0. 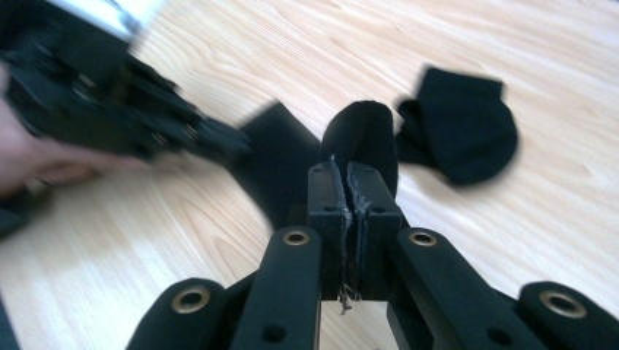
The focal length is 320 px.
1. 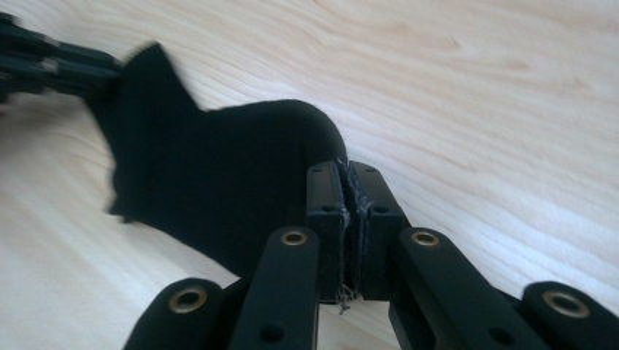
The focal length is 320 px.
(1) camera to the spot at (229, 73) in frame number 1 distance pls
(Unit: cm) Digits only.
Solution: 25.5
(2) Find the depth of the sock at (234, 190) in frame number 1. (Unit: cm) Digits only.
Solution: 21.0
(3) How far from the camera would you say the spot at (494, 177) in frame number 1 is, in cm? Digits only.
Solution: 19.4
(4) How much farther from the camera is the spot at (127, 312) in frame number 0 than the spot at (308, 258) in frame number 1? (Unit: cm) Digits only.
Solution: 13.4
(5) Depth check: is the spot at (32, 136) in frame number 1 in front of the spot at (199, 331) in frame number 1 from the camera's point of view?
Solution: No
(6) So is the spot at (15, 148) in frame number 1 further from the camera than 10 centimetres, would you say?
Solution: Yes
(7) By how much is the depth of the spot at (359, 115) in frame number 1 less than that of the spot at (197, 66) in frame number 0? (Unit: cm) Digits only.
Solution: 11.0
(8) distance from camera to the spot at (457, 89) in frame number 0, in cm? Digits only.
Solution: 28.7
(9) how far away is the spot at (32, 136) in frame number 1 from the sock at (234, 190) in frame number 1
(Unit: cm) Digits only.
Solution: 18.2
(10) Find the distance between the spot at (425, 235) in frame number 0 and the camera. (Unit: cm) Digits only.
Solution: 7.4
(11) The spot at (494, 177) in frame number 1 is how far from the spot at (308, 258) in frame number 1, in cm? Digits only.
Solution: 17.2
